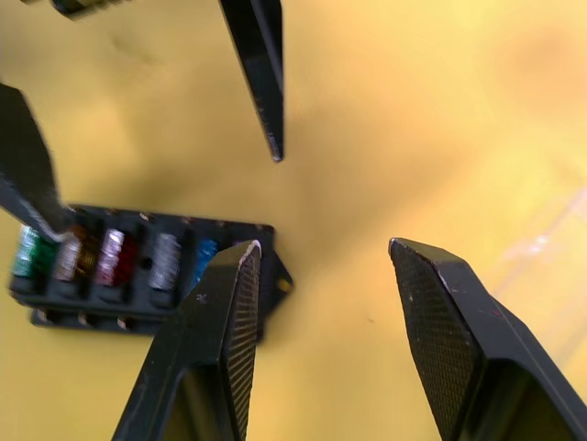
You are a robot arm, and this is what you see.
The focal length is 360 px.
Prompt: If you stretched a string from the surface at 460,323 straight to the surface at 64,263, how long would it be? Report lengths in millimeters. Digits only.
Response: 137

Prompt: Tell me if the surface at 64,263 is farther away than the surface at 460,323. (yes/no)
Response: yes

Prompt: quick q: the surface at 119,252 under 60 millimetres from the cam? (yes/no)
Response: no

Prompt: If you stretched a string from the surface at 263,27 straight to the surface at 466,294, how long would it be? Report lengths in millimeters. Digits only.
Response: 93

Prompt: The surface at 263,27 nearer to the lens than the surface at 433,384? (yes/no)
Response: no

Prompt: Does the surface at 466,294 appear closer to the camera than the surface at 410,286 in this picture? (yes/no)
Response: yes

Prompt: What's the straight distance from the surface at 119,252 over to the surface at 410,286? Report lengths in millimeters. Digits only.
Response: 108

